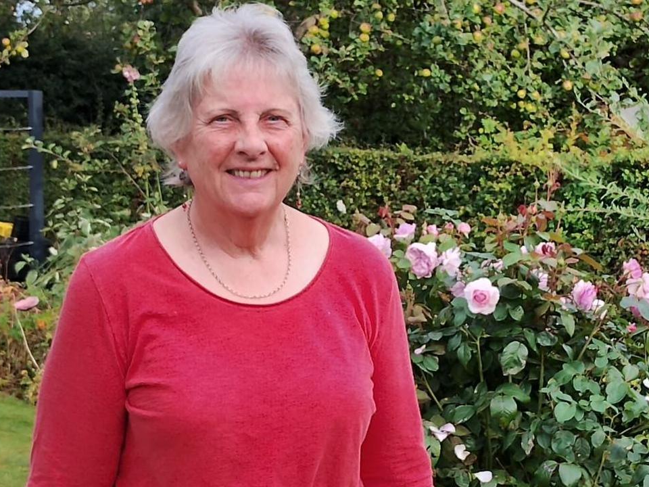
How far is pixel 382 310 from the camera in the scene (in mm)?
1691

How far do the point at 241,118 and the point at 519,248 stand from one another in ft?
4.94

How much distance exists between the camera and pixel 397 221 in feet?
10.8

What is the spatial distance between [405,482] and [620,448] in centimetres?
107

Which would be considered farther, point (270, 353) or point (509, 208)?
point (509, 208)

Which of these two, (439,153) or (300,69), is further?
(439,153)

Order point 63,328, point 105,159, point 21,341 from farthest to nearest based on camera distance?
point 105,159 > point 21,341 > point 63,328

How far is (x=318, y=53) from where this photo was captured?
629 centimetres

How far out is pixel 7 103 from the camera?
12.4 meters

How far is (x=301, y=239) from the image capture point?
1.71 m

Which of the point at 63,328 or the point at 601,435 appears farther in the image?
the point at 601,435

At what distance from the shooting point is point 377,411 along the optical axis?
5.56 ft

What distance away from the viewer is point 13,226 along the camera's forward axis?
26.5 feet

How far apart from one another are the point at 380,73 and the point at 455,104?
2.80ft

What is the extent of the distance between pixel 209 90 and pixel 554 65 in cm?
535

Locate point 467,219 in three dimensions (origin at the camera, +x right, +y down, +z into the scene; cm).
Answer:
(91, -15, 628)

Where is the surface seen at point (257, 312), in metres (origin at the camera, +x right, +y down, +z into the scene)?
(-0.11, 0.11, 1.57)

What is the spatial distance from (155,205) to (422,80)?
206 centimetres

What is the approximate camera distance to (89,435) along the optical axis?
1504 millimetres

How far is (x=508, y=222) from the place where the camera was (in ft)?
10.3

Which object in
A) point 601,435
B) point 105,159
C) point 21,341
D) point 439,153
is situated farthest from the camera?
point 105,159

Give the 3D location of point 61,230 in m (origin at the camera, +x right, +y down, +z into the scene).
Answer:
(-1.48, -0.07, 5.55)

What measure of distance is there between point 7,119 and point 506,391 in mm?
10807
